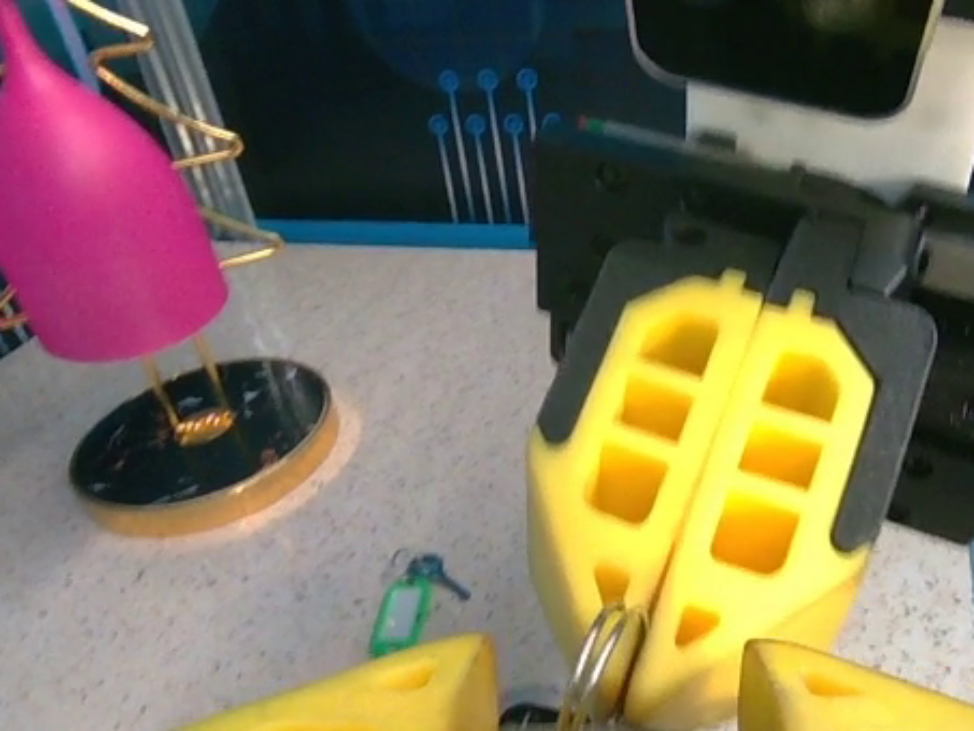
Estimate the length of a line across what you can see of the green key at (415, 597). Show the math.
Actual size ≈ 4.7 cm
Edges: (372, 635), (448, 571)
Size in pixels = √((448 - 372)² + (635 - 571)²) = 99 px
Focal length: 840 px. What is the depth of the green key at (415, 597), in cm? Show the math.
Depth = focal length × actual size / size in pixels = 840 × 4.7 / 99 = 39.9 cm
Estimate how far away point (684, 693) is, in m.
0.105
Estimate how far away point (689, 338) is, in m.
0.129
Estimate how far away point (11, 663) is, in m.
0.399
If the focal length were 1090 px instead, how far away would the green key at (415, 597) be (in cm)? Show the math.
Depth = focal length × actual size / size in pixels = 1090 × 4.7 / 99 = 51.7 cm
